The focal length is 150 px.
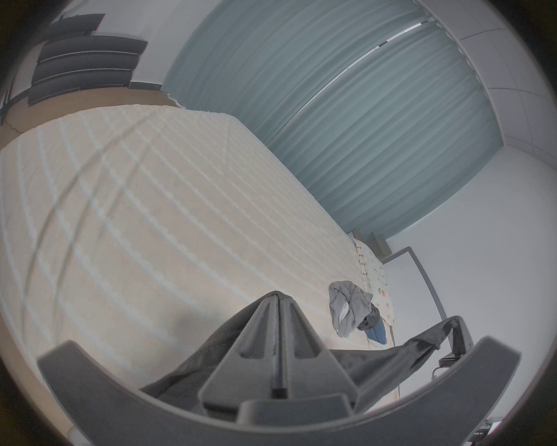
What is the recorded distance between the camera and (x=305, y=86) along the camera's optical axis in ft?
3.339

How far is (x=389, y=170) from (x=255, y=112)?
139.8cm

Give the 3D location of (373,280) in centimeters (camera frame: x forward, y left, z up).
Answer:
(91.4, -67.6, -41.0)

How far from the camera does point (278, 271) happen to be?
0.444 m

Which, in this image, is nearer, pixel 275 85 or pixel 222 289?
pixel 222 289

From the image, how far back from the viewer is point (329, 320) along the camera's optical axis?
0.473 meters

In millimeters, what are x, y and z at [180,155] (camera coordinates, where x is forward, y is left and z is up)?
(405, 310, 215)

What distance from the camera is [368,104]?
0.964m

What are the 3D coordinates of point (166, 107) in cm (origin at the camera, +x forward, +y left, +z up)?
(47.5, 50.1, 52.0)

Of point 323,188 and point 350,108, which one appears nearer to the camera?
point 350,108

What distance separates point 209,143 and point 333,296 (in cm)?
82.0

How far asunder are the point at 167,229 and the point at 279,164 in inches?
36.77

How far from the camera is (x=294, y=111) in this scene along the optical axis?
1.157m

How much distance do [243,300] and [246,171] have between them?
0.525 metres

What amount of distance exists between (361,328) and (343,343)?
189 mm

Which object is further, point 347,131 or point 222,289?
point 347,131

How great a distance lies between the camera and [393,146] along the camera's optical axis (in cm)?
107.9

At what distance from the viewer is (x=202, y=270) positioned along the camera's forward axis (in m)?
0.285

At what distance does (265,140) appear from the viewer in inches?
53.18

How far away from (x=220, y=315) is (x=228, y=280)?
79mm

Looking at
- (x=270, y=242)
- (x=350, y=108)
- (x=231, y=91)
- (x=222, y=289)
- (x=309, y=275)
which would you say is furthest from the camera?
(x=231, y=91)

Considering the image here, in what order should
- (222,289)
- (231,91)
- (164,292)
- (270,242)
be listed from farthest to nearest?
(231,91)
(270,242)
(222,289)
(164,292)

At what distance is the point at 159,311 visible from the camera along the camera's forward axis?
7.29 inches
